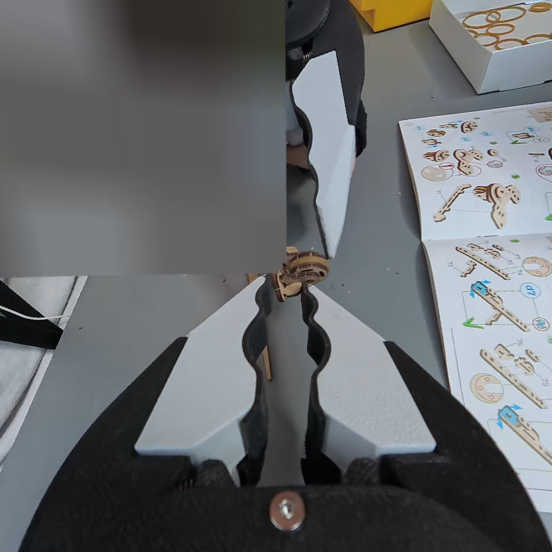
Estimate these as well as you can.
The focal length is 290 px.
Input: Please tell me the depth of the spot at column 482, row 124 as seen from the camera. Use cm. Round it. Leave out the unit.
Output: 26
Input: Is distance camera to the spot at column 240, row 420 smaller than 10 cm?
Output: yes
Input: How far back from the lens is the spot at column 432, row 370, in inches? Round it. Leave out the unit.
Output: 6
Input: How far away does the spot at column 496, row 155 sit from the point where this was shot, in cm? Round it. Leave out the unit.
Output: 23
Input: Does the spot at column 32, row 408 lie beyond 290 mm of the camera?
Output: no
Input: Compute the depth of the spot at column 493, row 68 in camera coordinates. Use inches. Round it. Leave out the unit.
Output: 11
